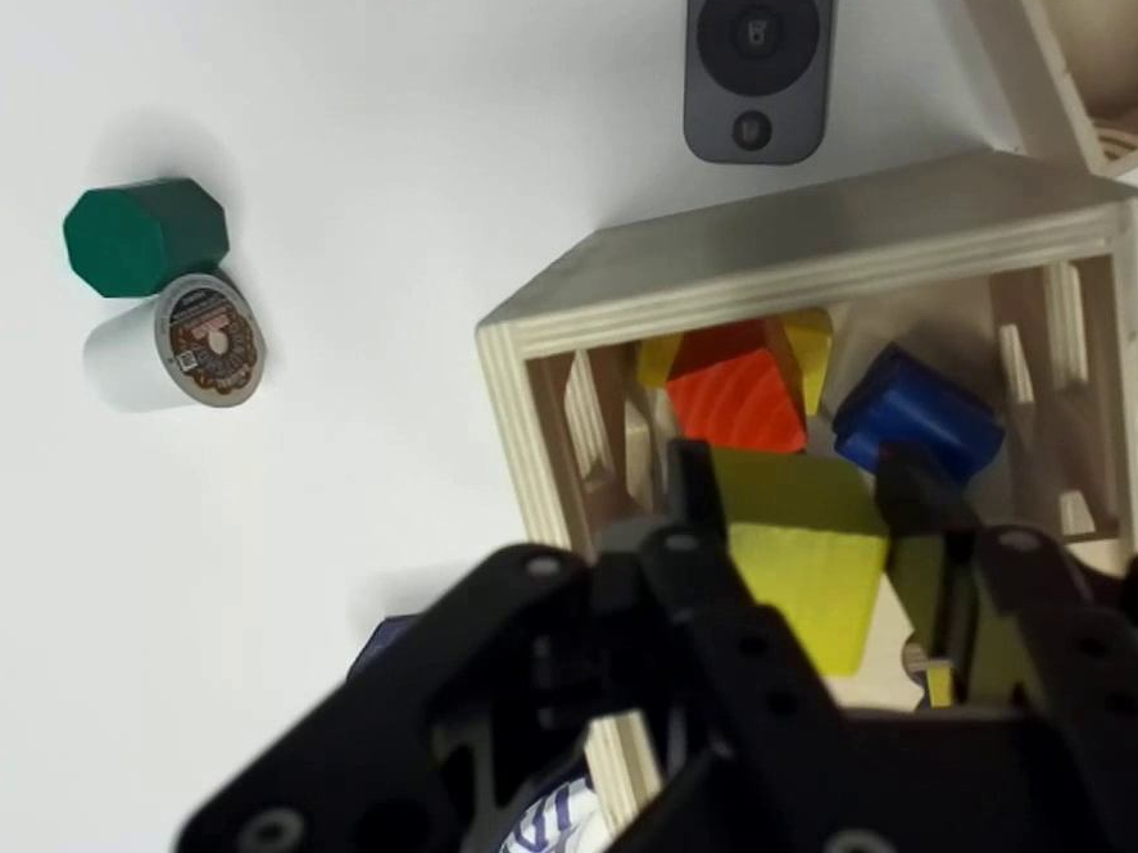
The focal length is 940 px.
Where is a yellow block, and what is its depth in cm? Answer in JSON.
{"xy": [797, 504], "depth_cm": 16.0}
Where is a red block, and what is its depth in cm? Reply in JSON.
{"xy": [734, 376], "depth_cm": 24.5}
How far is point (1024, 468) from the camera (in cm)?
29.9
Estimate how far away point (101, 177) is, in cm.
36.1
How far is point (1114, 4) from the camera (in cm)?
29.0
